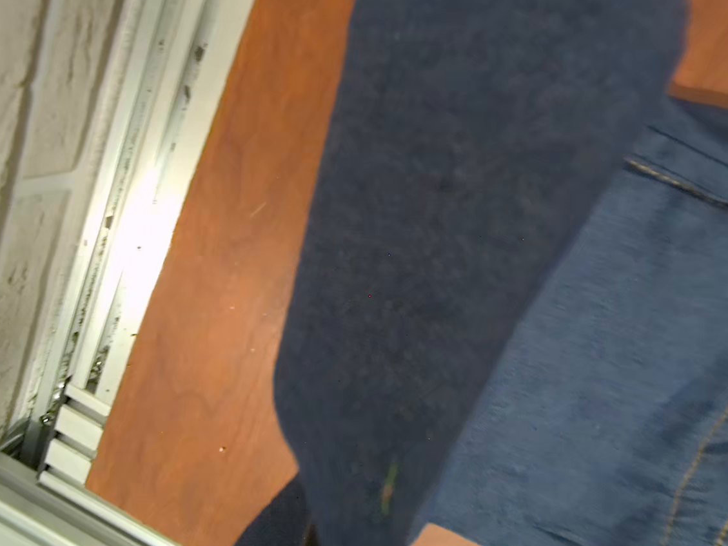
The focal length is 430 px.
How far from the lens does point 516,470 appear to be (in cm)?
23.4

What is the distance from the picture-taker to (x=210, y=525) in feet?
0.94

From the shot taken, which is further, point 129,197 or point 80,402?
point 80,402

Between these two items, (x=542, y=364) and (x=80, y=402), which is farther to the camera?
(x=80, y=402)

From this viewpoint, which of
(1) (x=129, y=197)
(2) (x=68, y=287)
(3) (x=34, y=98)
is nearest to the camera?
(3) (x=34, y=98)

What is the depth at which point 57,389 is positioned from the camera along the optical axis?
310 millimetres

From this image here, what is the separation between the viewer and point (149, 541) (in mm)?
319

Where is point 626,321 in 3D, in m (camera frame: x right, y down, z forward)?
(0.121, 0.020, 0.204)

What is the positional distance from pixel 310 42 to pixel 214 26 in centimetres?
6.3

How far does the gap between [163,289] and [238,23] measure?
141 mm

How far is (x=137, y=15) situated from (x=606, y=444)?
33.5 centimetres

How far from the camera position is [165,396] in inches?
10.37

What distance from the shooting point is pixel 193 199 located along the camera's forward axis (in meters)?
0.23

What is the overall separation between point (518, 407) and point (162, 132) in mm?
241

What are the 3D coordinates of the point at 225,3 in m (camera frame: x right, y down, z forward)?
(-0.073, -0.132, 0.217)

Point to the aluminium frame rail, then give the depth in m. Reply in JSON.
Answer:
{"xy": [119, 258], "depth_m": 0.273}

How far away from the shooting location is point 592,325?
206 mm

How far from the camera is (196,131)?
0.767ft
